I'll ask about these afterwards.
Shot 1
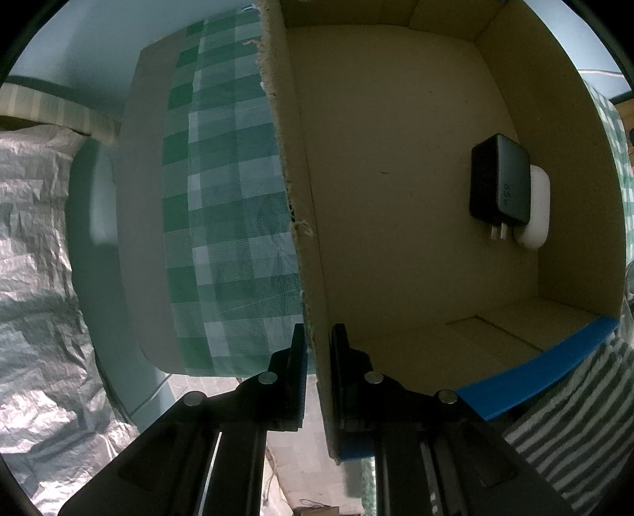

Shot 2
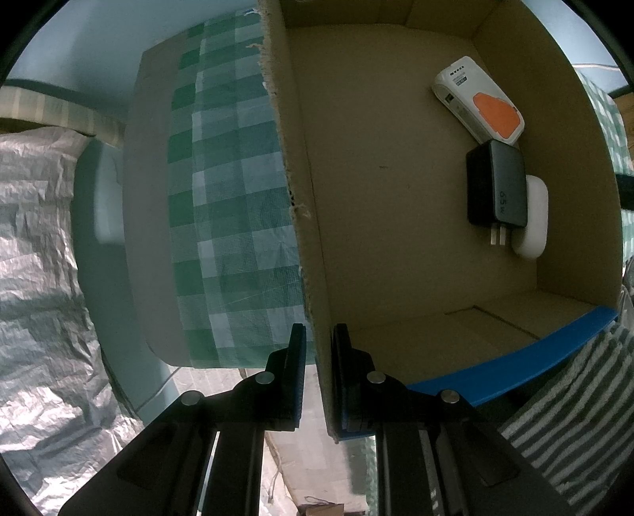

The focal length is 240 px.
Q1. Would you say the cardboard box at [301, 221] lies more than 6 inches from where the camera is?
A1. No.

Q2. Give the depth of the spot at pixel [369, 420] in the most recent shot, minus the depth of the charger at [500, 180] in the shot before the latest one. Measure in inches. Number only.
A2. -2.4

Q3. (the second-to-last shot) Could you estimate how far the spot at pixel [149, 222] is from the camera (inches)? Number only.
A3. 6.8

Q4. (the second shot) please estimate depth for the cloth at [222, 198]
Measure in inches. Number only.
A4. 6.9

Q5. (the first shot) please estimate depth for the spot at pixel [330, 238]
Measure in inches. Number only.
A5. 6.6

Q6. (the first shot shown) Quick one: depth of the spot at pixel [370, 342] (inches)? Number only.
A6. 6.5

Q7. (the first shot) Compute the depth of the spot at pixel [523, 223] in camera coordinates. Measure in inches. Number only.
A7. 5.1

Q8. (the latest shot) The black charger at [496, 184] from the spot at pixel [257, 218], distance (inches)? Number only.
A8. 7.1

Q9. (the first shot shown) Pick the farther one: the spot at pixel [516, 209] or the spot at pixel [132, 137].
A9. spot at pixel [132, 137]

